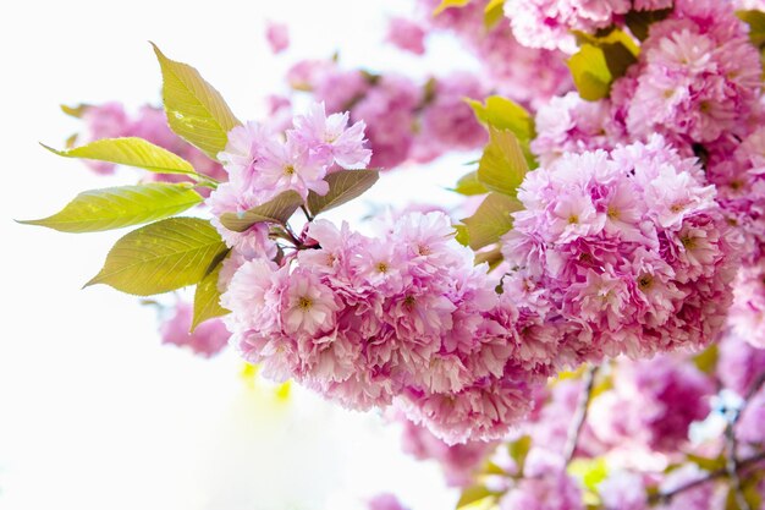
Operator: Okay, and how long is the dense pink flower bunch @ (x=384, y=325)?
Robot: 121 millimeters
Operator: Measure the width of the dense pink flower bunch @ (x=384, y=325) from the image.
Robot: 79 millimeters
Operator: Along whichever side is longest, how long is the green leaf @ (x=120, y=207)?
Robot: 75 millimeters
